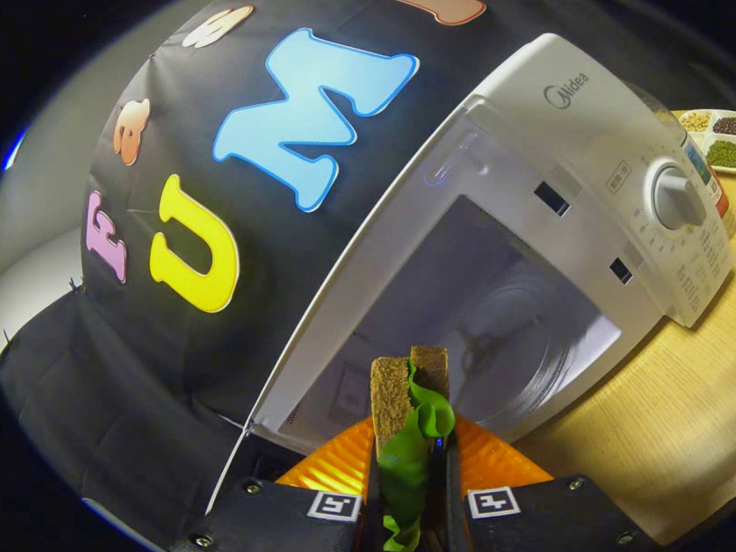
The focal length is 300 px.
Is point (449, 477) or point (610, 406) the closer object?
point (449, 477)

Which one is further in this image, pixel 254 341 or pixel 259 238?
pixel 254 341

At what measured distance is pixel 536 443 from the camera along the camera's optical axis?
199 mm

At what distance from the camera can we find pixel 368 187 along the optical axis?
463 mm

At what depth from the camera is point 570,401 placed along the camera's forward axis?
0.622 feet

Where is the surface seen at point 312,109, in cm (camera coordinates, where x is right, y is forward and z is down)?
(-10.4, 41.8, -32.0)

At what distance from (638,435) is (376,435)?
0.623 feet

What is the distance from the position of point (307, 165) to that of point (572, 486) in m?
0.53

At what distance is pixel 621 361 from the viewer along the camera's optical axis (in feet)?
0.55

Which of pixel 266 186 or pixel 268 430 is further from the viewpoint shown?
pixel 266 186

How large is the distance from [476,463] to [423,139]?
0.46 metres

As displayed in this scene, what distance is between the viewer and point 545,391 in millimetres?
194

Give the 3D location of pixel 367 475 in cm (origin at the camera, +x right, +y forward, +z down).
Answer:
(-0.4, 7.8, 7.6)

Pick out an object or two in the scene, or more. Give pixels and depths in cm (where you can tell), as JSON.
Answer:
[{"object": "open microwave", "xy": [551, 233], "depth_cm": 13.7}, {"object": "round glass turntable", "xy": [524, 341]}, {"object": "sandwich", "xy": [406, 396], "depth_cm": 11.2}, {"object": "round dial", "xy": [675, 197]}, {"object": "small divided dish", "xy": [721, 131]}, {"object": "light wooden table", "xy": [731, 369]}]

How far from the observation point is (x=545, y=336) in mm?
220

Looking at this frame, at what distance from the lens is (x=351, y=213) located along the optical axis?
19.27 inches

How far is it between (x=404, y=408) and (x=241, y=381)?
764 mm

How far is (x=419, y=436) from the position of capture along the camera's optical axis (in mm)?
92
